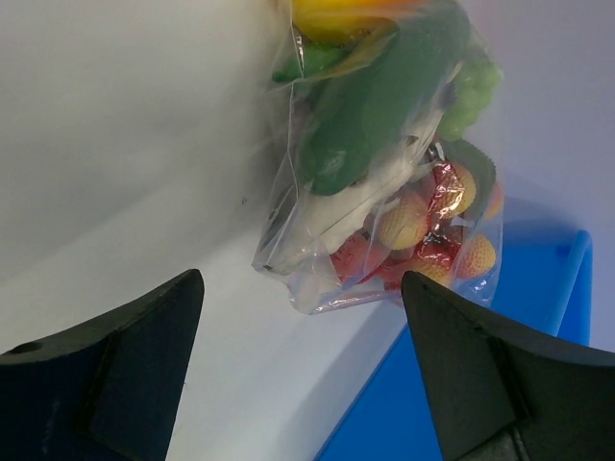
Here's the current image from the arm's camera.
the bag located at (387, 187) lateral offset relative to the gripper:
4.3 centimeters to the right
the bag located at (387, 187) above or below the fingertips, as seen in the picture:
above
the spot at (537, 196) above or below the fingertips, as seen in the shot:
above
